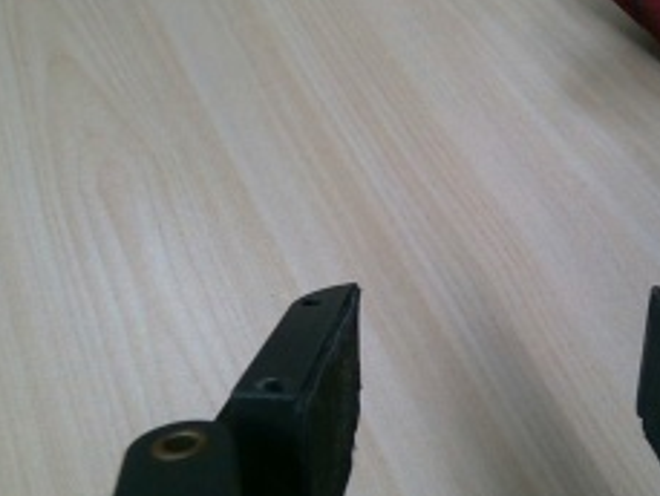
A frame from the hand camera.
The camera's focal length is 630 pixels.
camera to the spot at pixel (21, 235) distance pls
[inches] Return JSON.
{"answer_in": 8.1}

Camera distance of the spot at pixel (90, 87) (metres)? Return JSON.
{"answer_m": 0.223}

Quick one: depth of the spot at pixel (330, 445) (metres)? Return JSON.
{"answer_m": 0.079}

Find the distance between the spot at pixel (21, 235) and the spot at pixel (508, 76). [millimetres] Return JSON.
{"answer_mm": 153}

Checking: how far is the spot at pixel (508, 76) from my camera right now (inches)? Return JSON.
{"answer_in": 7.1}

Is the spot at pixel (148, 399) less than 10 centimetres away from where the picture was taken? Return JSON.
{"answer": false}

